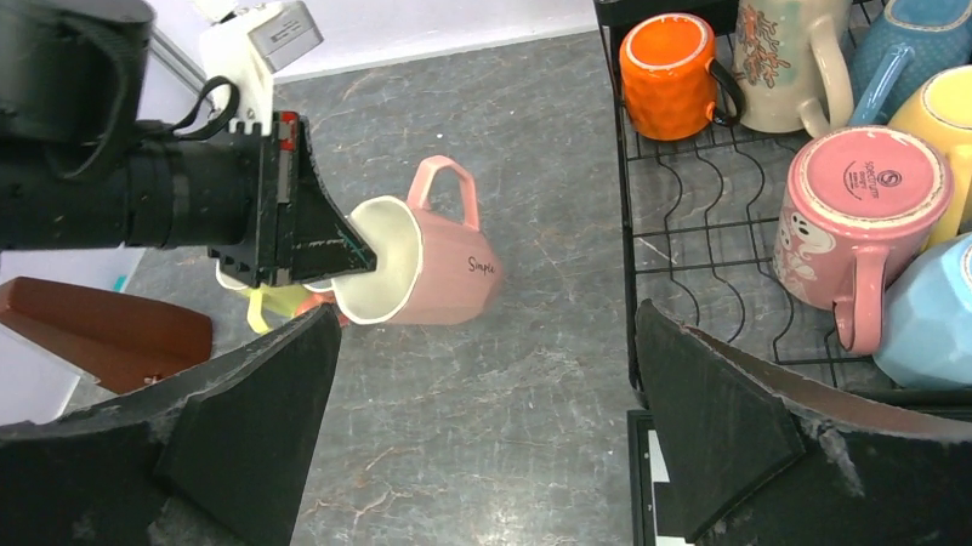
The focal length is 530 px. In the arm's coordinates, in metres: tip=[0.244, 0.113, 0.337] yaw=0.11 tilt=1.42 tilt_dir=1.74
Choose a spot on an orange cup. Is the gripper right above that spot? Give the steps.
Orange cup: pixel (670, 69)
Going straight down, the gripper lands at: (627, 464)
Error right in the image: about 0.087 m
Error up in the image: about 0.303 m
Image right, in the arm's axes = (cos(yaw), sin(yaw)) = (cos(0.11), sin(0.11)) = (0.994, 0.110)
Image up, in the arm's axes = (-sin(yaw), cos(yaw)) = (-0.110, 0.994)
Move = error right * image right + error up * image up = 0.087 * (0.994, 0.110) + 0.303 * (-0.110, 0.994) = (0.053, 0.311) m
Goal = tip + move = (0.244, 0.113) + (0.053, 0.311) = (0.297, 0.424) m
Length of the move = sqrt(0.053^2 + 0.311^2) = 0.315 m
Lined up (within 0.02 m)? 0.315 >= 0.02, so no
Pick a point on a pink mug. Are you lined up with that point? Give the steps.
Pink mug: pixel (431, 285)
Going straight down, the gripper lands at: (627, 464)
Error right in the image: about -0.088 m
Error up in the image: about 0.089 m
Image right, in the arm's axes = (cos(yaw), sin(yaw)) = (cos(0.11), sin(0.11)) = (0.994, 0.110)
Image up, in the arm's axes = (-sin(yaw), cos(yaw)) = (-0.110, 0.994)
Move = error right * image right + error up * image up = -0.088 * (0.994, 0.110) + 0.089 * (-0.110, 0.994) = (-0.097, 0.079) m
Goal = tip + move = (0.244, 0.113) + (-0.097, 0.079) = (0.147, 0.192) m
Length of the move = sqrt((-0.097)^2 + 0.079^2) = 0.125 m
Lined up (within 0.02 m)? 0.125 >= 0.02, so no
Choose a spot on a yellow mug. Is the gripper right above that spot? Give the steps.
Yellow mug: pixel (953, 114)
Going straight down, the gripper lands at: (627, 464)
Error right in the image: about 0.243 m
Error up in the image: about 0.185 m
Image right, in the arm's axes = (cos(yaw), sin(yaw)) = (cos(0.11), sin(0.11)) = (0.994, 0.110)
Image up, in the arm's axes = (-sin(yaw), cos(yaw)) = (-0.110, 0.994)
Move = error right * image right + error up * image up = 0.243 * (0.994, 0.110) + 0.185 * (-0.110, 0.994) = (0.221, 0.211) m
Goal = tip + move = (0.244, 0.113) + (0.221, 0.211) = (0.465, 0.324) m
Length of the move = sqrt(0.221^2 + 0.211^2) = 0.306 m
Lined up (within 0.02 m)? 0.306 >= 0.02, so no
